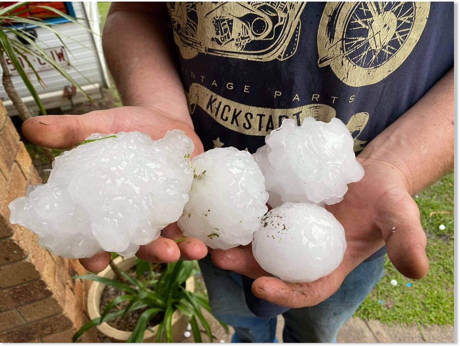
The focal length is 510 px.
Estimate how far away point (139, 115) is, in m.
0.924
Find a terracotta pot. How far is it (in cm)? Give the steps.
Pixel: (122, 334)
Edges: (89, 291), (185, 329)
Size in the image = √((185 - 89)² + (329 - 291)²) = 103 px
Physical size ≈ 27.0 cm
Distance from the camera = focal length × physical size / size in the image = 510 × 27.0 / 103 = 133.7 cm
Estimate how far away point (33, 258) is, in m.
1.086
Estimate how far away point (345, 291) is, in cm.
106.6
